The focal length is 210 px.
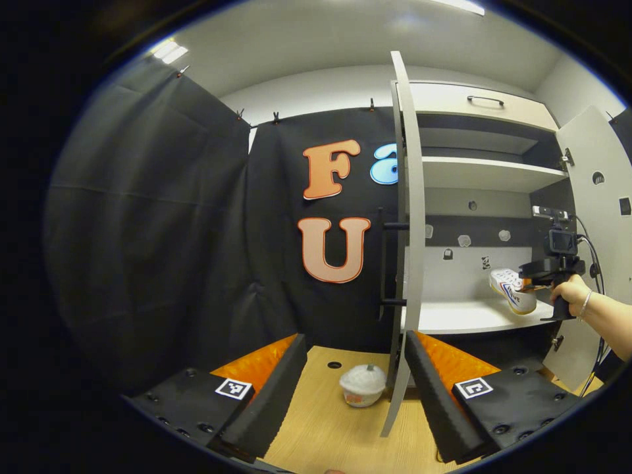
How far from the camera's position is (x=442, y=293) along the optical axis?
0.59 metres

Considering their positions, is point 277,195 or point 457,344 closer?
point 457,344

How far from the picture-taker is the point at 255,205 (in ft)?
3.26

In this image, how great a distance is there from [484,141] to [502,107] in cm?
18.5

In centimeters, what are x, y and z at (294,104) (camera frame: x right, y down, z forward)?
(-18.8, -98.0, 112.6)

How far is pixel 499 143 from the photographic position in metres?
0.41

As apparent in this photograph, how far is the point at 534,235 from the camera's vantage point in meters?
0.41

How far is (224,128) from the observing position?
83.7 cm

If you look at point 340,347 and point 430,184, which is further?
point 340,347

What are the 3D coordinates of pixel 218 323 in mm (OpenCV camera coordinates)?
(-412, 389, 729)

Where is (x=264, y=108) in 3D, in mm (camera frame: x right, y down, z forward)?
(-412, -1020, 1205)

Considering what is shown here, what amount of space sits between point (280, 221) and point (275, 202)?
10.6cm

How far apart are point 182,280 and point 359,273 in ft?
2.26

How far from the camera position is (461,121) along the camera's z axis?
0.39m

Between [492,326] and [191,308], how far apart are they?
3.056 feet

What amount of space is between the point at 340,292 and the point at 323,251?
21.3 cm

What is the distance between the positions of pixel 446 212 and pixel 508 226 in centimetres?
23.2

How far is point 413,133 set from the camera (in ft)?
0.65

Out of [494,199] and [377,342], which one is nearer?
[494,199]

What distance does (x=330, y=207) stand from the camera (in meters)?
0.88

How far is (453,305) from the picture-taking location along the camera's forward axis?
1.689ft
